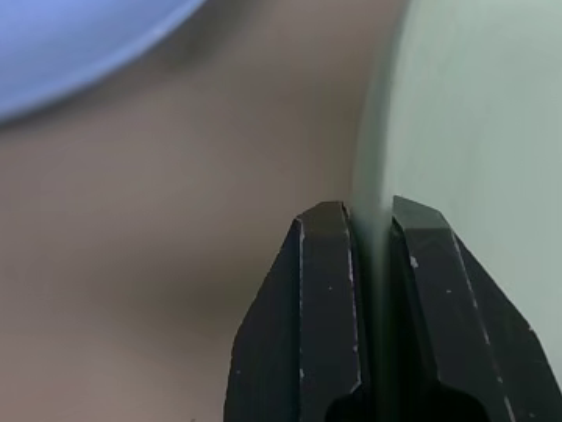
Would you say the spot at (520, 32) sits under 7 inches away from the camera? Yes
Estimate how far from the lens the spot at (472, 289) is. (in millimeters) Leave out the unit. 75
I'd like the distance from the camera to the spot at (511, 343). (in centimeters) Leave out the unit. 7.0
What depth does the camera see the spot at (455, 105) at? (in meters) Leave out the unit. 0.125
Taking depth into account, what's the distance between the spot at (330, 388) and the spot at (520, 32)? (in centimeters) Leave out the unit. 11.2
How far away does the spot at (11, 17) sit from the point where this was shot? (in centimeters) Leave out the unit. 12.9
